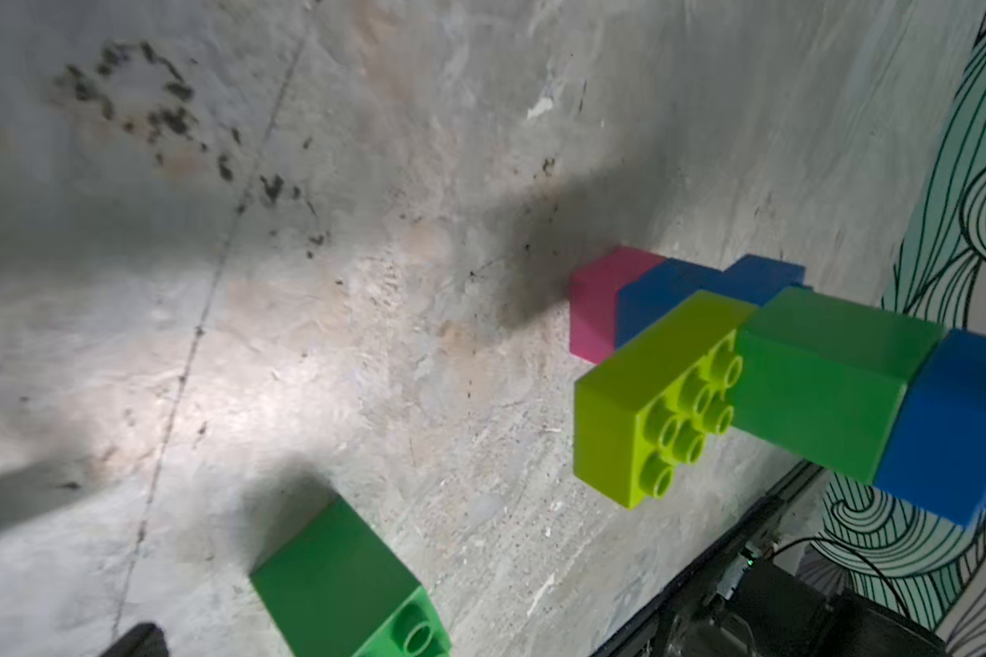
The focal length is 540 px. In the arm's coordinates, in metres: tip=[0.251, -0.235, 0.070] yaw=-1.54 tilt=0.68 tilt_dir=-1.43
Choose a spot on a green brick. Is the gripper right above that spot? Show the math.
Green brick: at (350, 608)
Going straight down, the gripper lands at: (275, 467)
Gap right in the picture ~ 0.004 m
Gap up in the picture ~ -0.025 m
Picture right, in the arm's axes = (cos(yaw), sin(yaw)) = (cos(-1.54), sin(-1.54)) = (0.031, -1.000)
Picture up, in the arm's axes = (-sin(yaw), cos(yaw)) = (1.000, 0.031)
Move = gap right * picture right + gap up * picture up = 0.004 * (0.031, -1.000) + (-0.025) * (1.000, 0.031) = (-0.025, -0.005) m
New position = tip + move = (0.251, -0.235) + (-0.025, -0.005) = (0.226, -0.240) m
Distance to move = sqrt((-0.025)**2 + (-0.005)**2) = 0.025 m
Lined up (within 0.02 m)? 0.025 >= 0.02, so no
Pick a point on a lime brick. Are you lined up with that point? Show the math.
Lime brick: at (650, 401)
Going straight down, the gripper lands at: (275, 467)
Gap right in the picture ~ 0.073 m
Gap up in the picture ~ 0.019 m
Picture right, in the arm's axes = (cos(yaw), sin(yaw)) = (cos(-1.54), sin(-1.54)) = (0.031, -1.000)
Picture up, in the arm's axes = (-sin(yaw), cos(yaw)) = (1.000, 0.031)
Move = gap right * picture right + gap up * picture up = 0.073 * (0.031, -1.000) + 0.019 * (1.000, 0.031) = (0.021, -0.072) m
New position = tip + move = (0.251, -0.235) + (0.021, -0.072) = (0.272, -0.307) m
Distance to move = sqrt(0.021**2 + (-0.072)**2) = 0.075 m
Lined up (within 0.02 m)? 0.075 >= 0.02, so no
